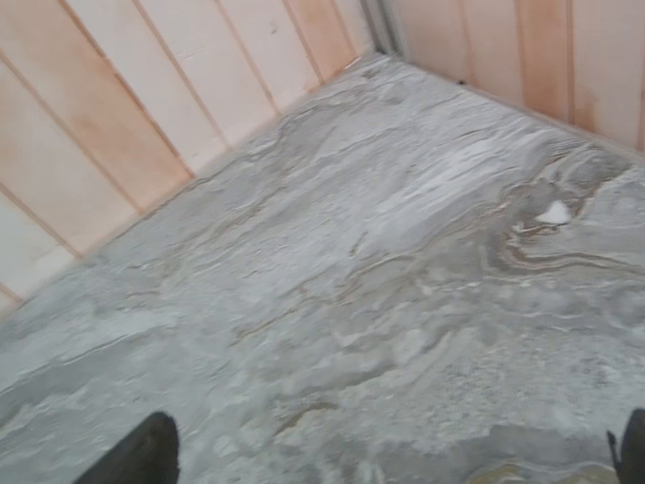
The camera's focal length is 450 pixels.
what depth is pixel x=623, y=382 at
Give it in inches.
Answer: 8.7 inches
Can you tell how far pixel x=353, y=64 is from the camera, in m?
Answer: 0.567 meters
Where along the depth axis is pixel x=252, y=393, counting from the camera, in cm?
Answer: 31.9 centimeters
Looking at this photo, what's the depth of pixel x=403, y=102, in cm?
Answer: 44.9 centimeters
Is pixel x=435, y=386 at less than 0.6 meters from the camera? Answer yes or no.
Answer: yes
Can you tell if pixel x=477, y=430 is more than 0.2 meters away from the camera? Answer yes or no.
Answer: yes
